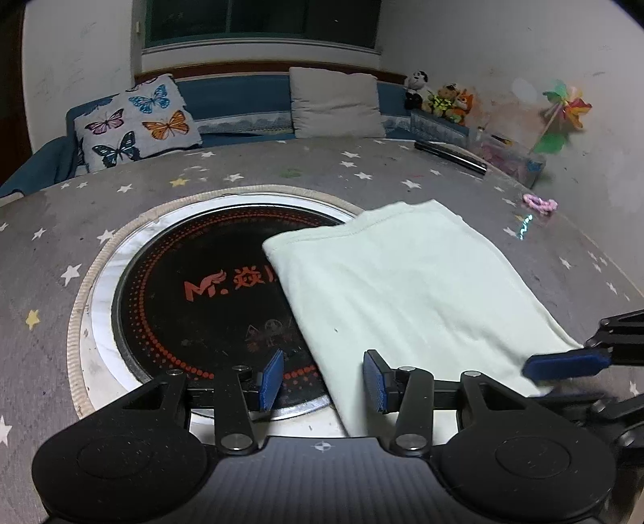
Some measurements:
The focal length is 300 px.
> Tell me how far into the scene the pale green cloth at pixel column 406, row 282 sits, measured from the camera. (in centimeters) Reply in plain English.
The camera is separated from the pale green cloth at pixel column 406, row 282 by 20.4 cm.
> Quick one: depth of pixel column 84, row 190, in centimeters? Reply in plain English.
Pixel column 84, row 190 has a depth from the camera of 32.1 cm.
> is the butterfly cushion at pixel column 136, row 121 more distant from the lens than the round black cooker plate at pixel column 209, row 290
yes
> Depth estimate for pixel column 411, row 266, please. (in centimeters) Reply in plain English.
Pixel column 411, row 266 appears at a camera distance of 21.3 cm.
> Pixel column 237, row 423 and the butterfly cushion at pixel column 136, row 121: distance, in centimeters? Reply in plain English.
The butterfly cushion at pixel column 136, row 121 lies at a distance from pixel column 237, row 423 of about 155.4 cm.
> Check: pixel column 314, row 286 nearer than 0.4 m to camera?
yes
